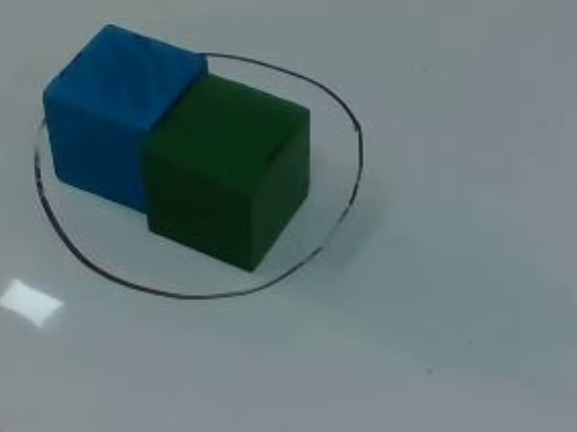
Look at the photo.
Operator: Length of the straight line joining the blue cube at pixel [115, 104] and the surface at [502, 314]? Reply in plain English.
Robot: The distance is about 6.7 in.
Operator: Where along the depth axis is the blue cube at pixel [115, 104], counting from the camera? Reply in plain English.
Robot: The camera is 19.1 in from the blue cube at pixel [115, 104].
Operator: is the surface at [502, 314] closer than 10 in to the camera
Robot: no
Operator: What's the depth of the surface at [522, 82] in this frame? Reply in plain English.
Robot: Depth: 22.8 in.
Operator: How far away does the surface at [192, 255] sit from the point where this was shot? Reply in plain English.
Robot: Close to 19.7 in.
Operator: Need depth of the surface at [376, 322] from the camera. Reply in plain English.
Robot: 18.9 in, roughly.
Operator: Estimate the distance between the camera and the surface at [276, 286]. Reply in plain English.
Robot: I'd estimate 19.4 in.
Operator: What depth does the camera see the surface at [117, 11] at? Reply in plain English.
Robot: Around 24.2 in.
